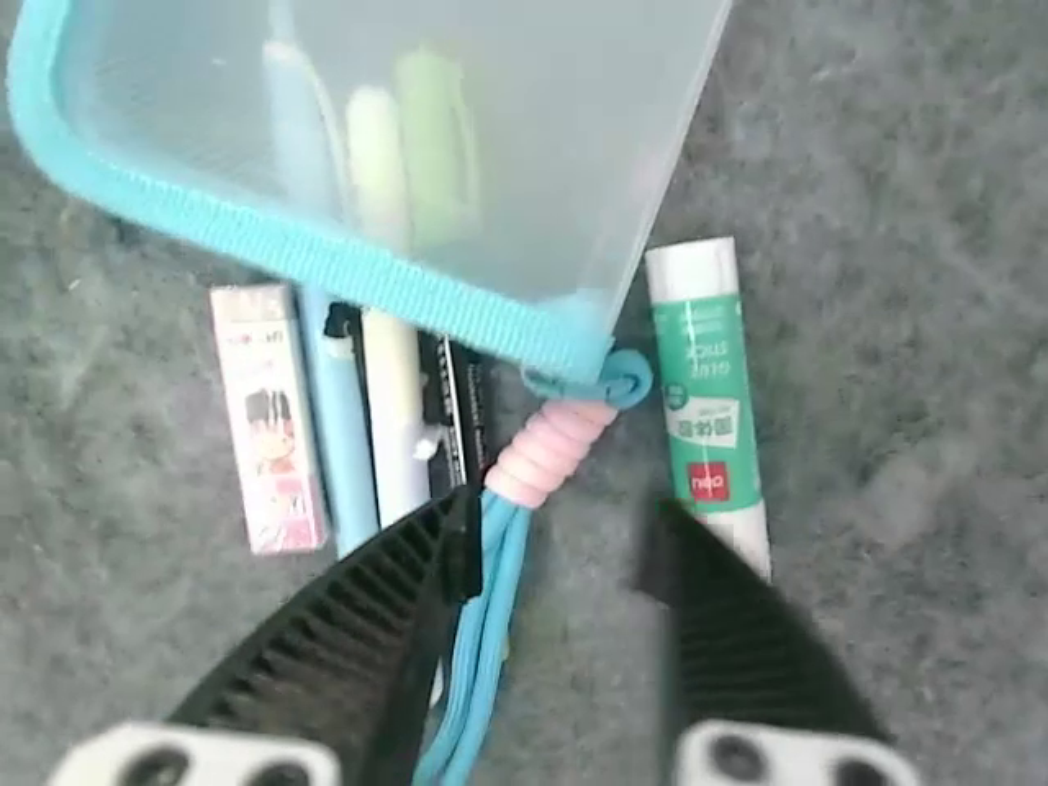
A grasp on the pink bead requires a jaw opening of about 0.6 inches.
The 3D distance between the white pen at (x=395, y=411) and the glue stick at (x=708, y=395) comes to 2.9 inches.
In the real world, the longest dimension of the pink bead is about 1.2 inches.
